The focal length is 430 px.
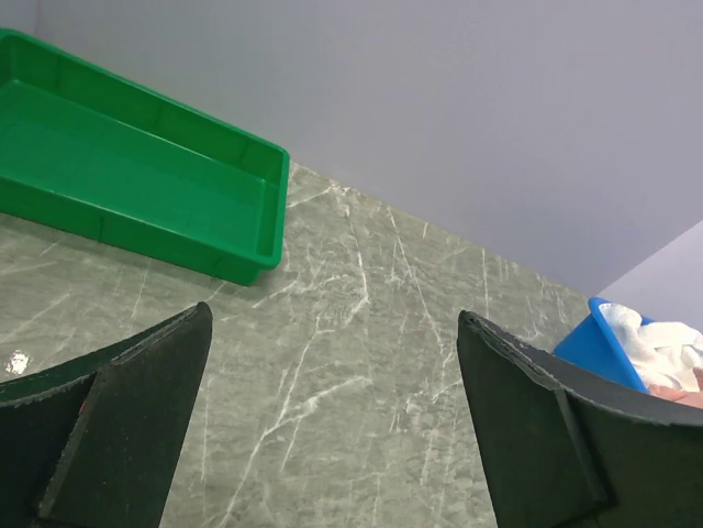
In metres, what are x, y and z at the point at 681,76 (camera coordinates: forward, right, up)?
(0.653, 0.509, 0.292)

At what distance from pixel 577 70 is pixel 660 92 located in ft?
0.495

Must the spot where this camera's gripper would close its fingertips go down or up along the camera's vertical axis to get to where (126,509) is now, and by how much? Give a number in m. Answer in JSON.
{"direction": "down", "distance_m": 0.037}

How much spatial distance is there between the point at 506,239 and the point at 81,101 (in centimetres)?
77.9

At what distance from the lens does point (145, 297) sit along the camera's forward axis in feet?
1.457

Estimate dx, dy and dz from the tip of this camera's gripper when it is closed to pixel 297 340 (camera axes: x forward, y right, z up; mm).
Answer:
(359, -56, -69)

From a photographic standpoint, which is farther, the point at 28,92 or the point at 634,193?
the point at 634,193

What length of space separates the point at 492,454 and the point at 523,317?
29.87 inches

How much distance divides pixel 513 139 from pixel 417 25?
0.255m

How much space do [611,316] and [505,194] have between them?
0.921ft

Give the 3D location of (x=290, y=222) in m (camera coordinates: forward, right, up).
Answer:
(0.642, -0.088, 0.066)

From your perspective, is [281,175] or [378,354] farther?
[281,175]

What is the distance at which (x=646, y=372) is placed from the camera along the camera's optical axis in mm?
649

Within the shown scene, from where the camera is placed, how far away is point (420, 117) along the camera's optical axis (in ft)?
2.292

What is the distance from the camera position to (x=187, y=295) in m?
0.472

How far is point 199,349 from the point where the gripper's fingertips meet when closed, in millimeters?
45

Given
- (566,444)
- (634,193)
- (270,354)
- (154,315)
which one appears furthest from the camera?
(634,193)

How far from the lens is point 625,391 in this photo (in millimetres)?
82

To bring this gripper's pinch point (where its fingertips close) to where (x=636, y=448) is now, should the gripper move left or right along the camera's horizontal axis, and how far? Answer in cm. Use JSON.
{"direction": "right", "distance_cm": 4.4}

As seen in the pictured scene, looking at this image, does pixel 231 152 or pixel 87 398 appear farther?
pixel 231 152

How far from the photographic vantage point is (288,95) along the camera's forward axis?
0.669 metres

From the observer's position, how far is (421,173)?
0.777 meters

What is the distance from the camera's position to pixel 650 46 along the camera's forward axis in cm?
62.1

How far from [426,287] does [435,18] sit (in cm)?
39.8

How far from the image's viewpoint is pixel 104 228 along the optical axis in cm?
43.8

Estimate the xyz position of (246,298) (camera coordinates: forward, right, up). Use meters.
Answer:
(0.510, -0.123, -0.038)

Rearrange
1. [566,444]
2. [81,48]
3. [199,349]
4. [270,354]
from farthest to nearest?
[81,48] > [270,354] > [199,349] > [566,444]
